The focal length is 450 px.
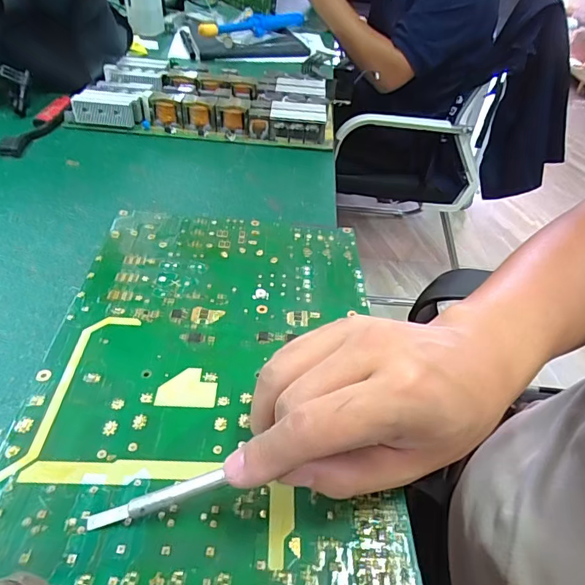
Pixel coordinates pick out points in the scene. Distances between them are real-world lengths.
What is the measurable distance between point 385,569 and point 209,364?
137 millimetres

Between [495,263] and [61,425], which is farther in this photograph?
[495,263]

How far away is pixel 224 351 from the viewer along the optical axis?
273 mm

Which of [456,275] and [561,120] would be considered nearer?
[456,275]

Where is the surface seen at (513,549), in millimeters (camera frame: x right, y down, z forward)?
(142, 165, 288)

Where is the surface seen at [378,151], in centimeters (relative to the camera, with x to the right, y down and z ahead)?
(22.6, -37.0, 116.4)

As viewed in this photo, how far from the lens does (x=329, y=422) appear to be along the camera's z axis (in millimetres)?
165

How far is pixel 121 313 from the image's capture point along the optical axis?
0.29 m

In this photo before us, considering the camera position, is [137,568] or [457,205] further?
[457,205]

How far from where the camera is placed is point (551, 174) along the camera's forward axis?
6.576 ft

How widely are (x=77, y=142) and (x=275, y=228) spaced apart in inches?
12.36

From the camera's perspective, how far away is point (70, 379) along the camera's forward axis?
0.25m

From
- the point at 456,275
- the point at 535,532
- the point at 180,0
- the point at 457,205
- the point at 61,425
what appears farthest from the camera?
the point at 457,205

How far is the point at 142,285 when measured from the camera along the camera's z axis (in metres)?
0.31

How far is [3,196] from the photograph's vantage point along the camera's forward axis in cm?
43.6

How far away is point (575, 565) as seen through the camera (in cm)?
25.7

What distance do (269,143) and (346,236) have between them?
24.8 cm

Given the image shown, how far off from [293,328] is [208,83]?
1.529ft

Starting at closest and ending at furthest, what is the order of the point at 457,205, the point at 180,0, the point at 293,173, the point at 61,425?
1. the point at 61,425
2. the point at 293,173
3. the point at 180,0
4. the point at 457,205

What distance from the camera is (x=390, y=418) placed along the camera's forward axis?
0.17 meters

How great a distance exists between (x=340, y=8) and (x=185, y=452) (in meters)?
0.98

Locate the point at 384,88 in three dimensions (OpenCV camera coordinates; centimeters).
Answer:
(21.8, -48.2, 104.6)

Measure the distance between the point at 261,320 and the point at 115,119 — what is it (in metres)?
0.39
